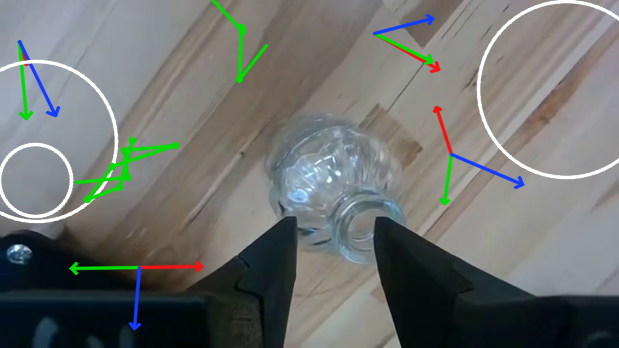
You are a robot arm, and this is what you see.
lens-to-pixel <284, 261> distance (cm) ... 7.8
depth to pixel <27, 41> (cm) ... 13.5
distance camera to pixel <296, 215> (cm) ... 11.7
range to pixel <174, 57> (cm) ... 14.9
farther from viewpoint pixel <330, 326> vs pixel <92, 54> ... pixel <330, 326>
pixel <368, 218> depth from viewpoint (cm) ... 10.7
